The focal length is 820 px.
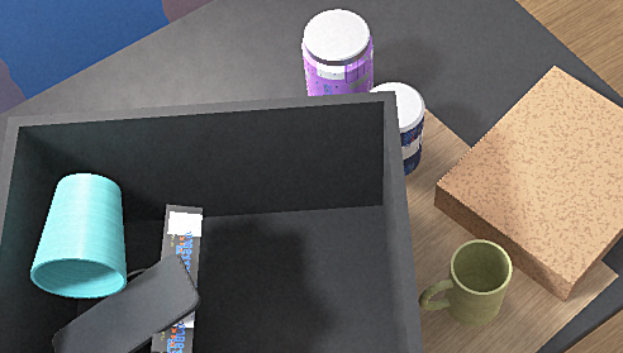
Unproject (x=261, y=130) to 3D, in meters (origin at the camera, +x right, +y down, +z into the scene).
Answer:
(-0.053, -0.048, 0.873)

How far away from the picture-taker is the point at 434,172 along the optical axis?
1.043m

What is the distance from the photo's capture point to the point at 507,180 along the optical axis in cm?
96.8

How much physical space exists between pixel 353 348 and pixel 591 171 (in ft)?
1.158

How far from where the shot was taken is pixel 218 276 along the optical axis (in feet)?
3.235

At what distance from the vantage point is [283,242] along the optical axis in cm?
100.4

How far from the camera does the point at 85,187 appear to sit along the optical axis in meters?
0.800

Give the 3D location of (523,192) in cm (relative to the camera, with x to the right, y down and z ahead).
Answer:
(25.0, 1.9, 95.8)

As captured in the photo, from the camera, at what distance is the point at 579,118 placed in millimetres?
1007

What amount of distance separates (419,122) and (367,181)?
9.3 centimetres

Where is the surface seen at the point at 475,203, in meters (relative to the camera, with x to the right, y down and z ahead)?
(0.193, 0.031, 0.955)

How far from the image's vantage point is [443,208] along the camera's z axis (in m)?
1.002

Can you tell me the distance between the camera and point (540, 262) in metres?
0.915

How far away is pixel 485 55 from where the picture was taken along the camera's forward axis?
44.73 inches
